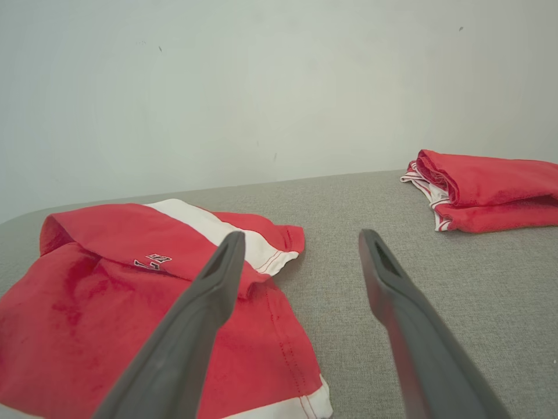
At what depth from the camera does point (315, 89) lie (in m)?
0.590

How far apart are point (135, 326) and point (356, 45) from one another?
0.574 meters

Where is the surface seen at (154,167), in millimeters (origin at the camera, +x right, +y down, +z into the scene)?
(-293, -97, 720)

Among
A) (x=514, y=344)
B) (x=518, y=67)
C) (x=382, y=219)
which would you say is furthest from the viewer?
(x=518, y=67)

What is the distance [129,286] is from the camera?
24.5 cm

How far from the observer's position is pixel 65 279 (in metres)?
0.247

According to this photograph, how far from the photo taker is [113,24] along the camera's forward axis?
23.79 inches

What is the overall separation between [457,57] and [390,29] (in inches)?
5.45

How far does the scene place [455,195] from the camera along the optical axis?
29.0 cm

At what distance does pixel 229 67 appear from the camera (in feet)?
1.974

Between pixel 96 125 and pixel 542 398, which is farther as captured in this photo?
pixel 96 125

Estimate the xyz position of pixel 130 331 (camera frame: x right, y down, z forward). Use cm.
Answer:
(-11.1, 9.2, 21.8)

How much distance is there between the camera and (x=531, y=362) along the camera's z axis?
0.509 ft

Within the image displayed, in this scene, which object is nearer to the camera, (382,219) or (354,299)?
(354,299)

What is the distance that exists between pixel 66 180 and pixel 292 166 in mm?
571

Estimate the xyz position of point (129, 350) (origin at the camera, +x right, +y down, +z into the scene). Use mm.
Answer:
(-106, 100, 206)

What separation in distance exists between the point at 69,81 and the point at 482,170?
2.627 ft

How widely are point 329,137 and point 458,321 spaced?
0.495m

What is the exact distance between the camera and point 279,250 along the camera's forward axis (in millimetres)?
269

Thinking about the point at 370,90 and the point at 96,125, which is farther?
the point at 96,125

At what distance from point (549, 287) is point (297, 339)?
206 mm

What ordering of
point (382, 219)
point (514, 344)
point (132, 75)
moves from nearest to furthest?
1. point (514, 344)
2. point (382, 219)
3. point (132, 75)

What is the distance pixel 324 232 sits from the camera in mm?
313
